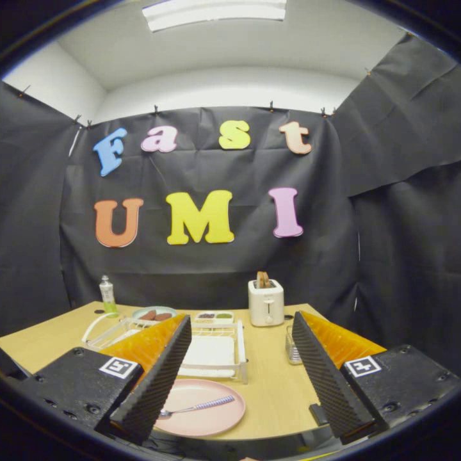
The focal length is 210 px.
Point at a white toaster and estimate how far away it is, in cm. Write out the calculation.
Position in the image: (266, 302)
Edge pixels: (248, 303), (283, 302)
Size in the image = sqrt((283 - 248)^2 + (303 - 302)^2) = 35 px
Real size ≈ 12.2 cm
Depth = focal length * real size / size in the image = 210 * 12.2 / 35 = 73.2 cm
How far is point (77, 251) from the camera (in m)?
0.914
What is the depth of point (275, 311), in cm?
67.9
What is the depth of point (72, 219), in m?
0.918
